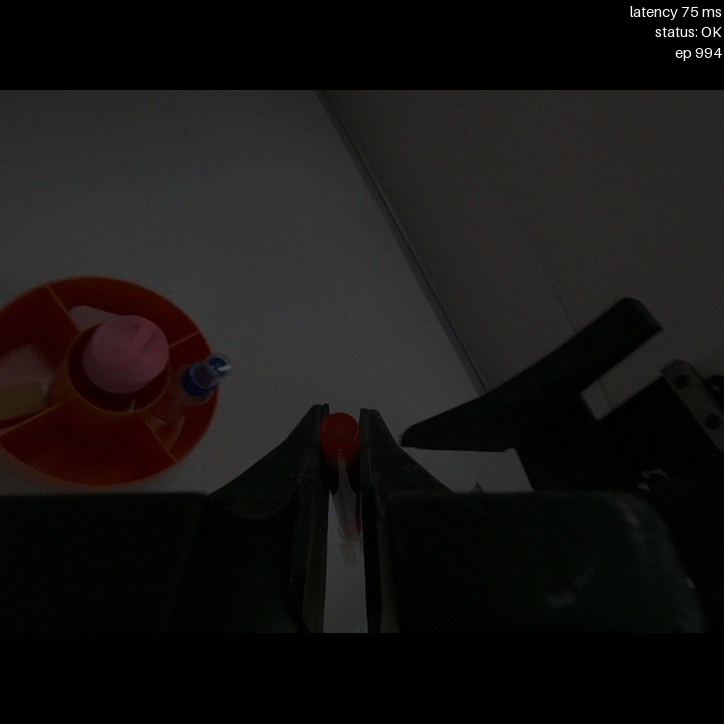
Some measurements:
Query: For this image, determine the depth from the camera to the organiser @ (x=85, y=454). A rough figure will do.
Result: 329 mm
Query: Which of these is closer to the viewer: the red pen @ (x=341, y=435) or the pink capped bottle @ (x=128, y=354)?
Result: the red pen
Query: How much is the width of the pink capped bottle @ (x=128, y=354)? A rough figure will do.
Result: 40 mm
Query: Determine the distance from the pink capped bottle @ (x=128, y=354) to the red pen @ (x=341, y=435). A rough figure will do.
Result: 189 mm
